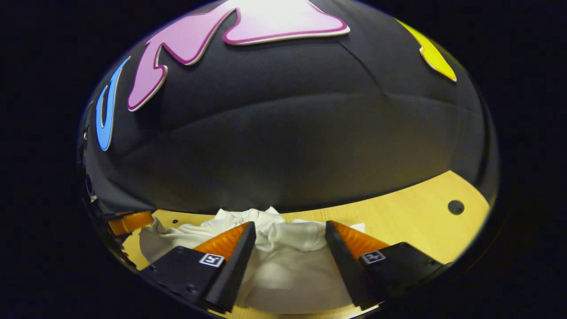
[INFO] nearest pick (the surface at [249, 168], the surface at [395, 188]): The surface at [249, 168].
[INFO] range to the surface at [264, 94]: 16 centimetres.
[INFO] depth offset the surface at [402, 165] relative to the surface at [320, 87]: 10 centimetres.
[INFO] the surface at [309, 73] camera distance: 14 centimetres.
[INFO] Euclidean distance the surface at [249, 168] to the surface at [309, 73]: 20 centimetres.
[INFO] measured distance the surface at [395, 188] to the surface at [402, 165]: 11 centimetres.
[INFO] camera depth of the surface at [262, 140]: 21 centimetres.
